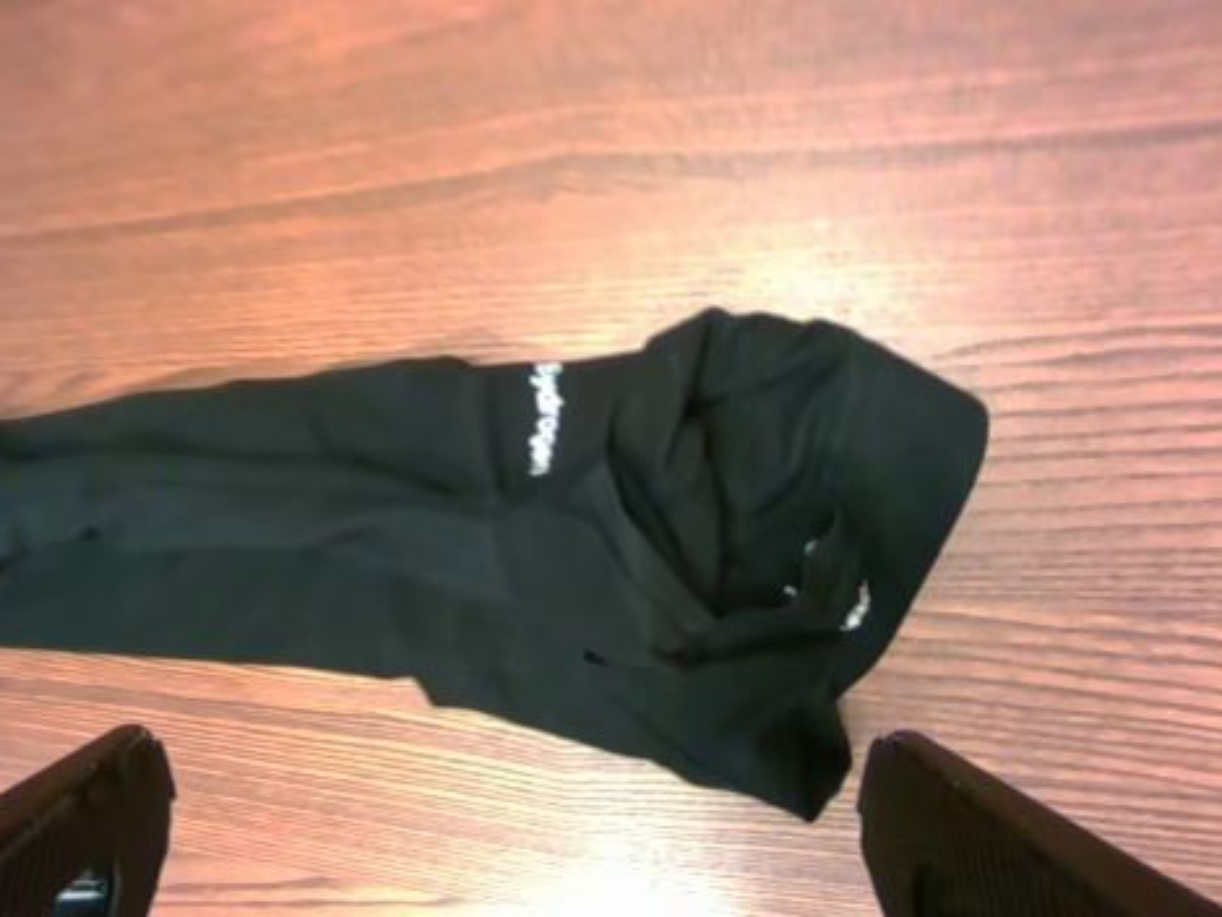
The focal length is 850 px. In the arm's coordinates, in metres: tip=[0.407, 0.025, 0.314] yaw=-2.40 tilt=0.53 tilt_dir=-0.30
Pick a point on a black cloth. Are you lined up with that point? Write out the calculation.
Black cloth: at (616, 543)
Spot straight below the gripper: (696, 566)
Error right in the picture ≈ -0.030 m
Error up in the picture ≈ 0.010 m
Picture right, in the arm's axes = (cos(yaw), sin(yaw)) = (cos(-2.40), sin(-2.40)) = (-0.737, -0.675)
Picture up, in the arm's axes = (-sin(yaw), cos(yaw)) = (0.675, -0.737)
Move = error right × picture right + error up × picture up = -0.030 × (-0.737, -0.675) + 0.010 × (0.675, -0.737) = (0.029, 0.013) m
New position = tip + move = (0.407, 0.025) + (0.029, 0.013) = (0.436, 0.038) m
Length of the move = √(0.029² + 0.013²) = 0.032 m
Lined up (within 0.02 m)? 0.032 ≥ 0.02, so no
